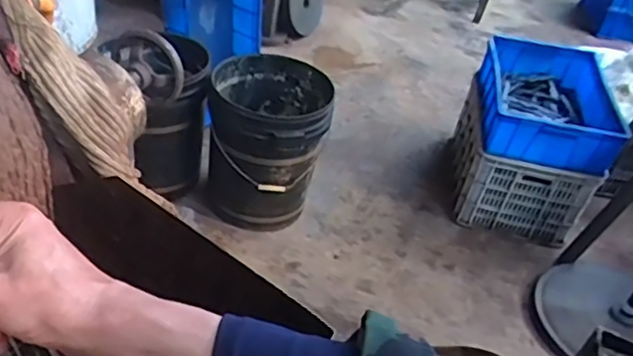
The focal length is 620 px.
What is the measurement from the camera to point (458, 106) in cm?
284.4

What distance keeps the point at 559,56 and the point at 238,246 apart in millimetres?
1209

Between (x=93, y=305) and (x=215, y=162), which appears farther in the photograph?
(x=215, y=162)

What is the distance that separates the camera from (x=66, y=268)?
0.33m

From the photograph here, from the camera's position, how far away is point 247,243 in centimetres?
188.5

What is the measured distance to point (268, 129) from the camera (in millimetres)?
1693

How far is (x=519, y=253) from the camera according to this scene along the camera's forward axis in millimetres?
2059

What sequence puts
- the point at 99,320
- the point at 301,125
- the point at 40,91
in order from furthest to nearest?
the point at 301,125
the point at 40,91
the point at 99,320

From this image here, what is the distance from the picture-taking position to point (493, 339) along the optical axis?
1.76m

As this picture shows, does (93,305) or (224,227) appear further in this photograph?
(224,227)

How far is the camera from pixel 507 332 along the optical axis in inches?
69.43

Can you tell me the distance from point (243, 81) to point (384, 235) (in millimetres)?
677

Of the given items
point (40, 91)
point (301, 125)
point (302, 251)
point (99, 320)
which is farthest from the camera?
point (302, 251)

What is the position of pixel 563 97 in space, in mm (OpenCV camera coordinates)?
(800, -260, 2175)

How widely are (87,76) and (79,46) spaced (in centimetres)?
151.3

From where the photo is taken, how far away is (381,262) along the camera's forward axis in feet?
6.29

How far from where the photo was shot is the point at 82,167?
0.60 m

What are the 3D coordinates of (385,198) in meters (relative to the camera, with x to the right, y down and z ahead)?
(0.234, 0.074, 2.233)

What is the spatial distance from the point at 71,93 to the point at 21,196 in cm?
10.7

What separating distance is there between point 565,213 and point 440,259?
0.41 meters

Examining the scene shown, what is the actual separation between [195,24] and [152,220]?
1.88m

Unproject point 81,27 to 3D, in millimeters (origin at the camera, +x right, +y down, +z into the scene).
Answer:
(-750, -481, 1908)

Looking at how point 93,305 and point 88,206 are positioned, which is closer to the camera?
point 93,305
